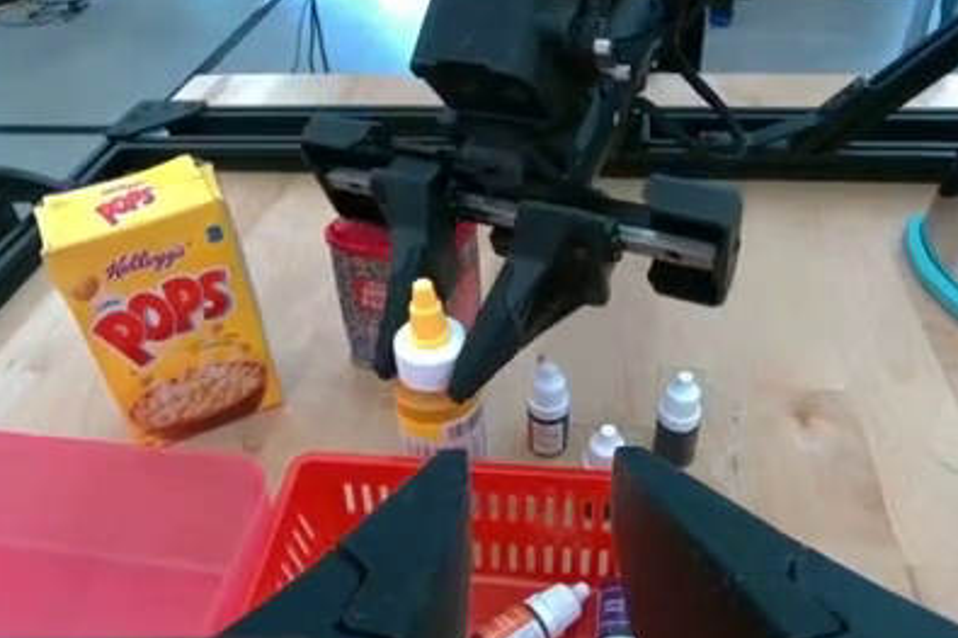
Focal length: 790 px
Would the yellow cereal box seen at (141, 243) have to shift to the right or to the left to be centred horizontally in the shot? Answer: right
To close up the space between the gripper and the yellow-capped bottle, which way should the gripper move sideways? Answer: left
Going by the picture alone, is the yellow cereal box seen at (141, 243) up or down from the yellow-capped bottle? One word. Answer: up
